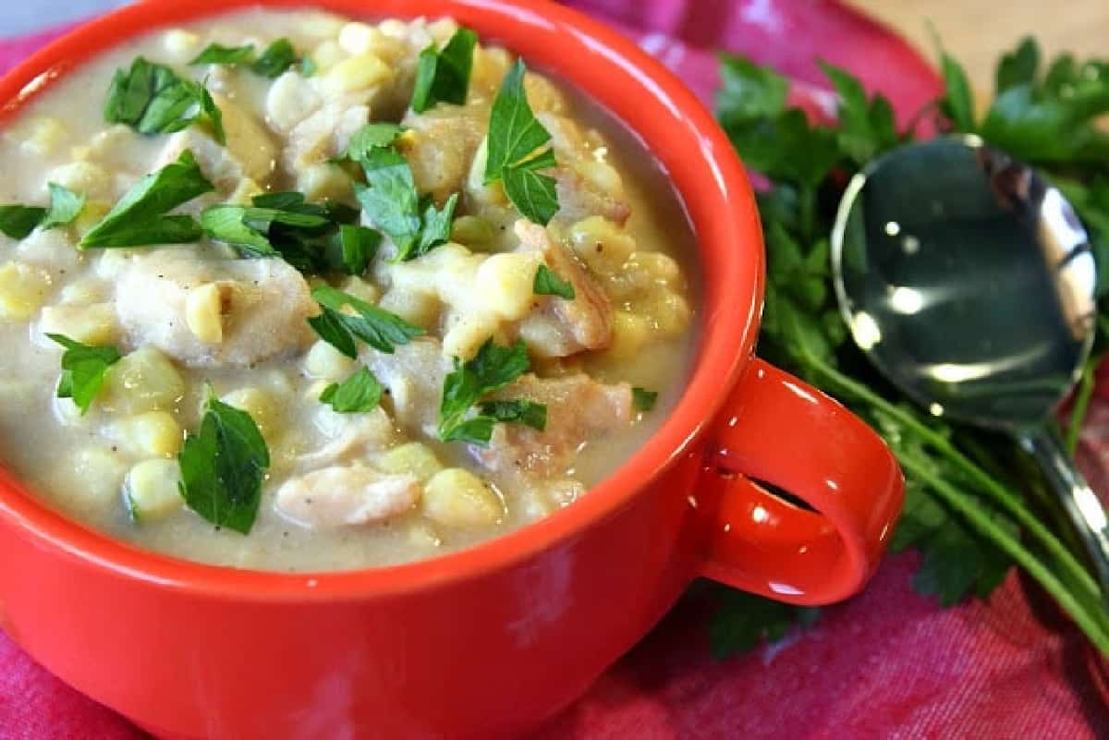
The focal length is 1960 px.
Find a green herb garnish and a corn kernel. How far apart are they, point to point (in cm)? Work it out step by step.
Green herb garnish: at (520, 151), depth: about 26.9 cm
Corn kernel: at (460, 500), depth: about 24.0 cm
Gap across the image: about 4.6 cm
Depth gap = 26.9 - 24.0 = 2.9 cm
Total distance = sqrt(gap across the image^2 + depth gap^2) = sqrt(4.6^2 + 2.9^2) = 5.4 cm
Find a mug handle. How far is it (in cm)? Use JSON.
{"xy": [810, 476], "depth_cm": 24.7}
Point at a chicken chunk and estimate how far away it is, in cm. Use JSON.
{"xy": [239, 307], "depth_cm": 25.4}
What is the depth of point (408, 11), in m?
0.307
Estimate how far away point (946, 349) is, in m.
0.335
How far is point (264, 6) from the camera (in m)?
0.307
